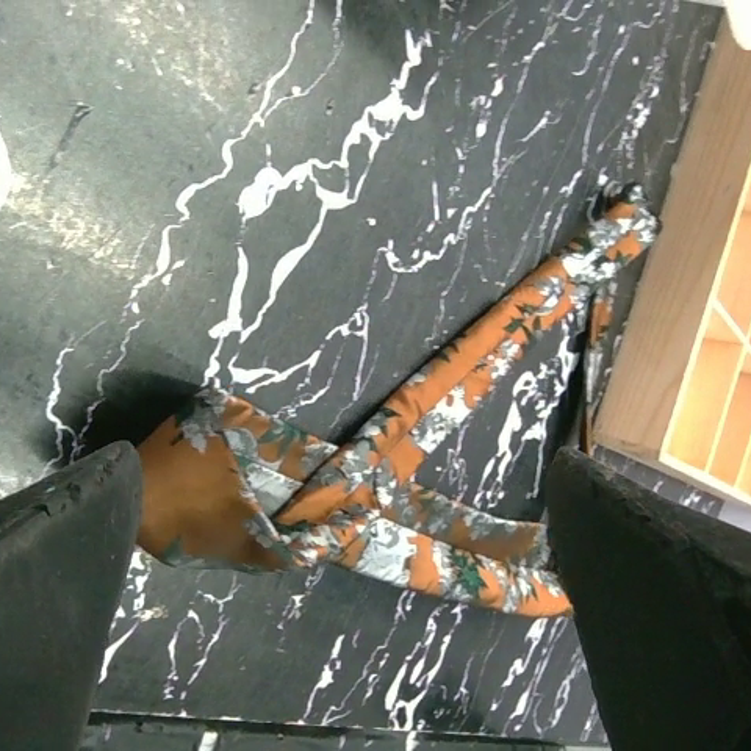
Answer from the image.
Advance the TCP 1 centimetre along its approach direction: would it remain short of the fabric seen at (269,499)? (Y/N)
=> Y
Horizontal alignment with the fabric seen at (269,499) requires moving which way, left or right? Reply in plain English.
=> Going by the photo, left.
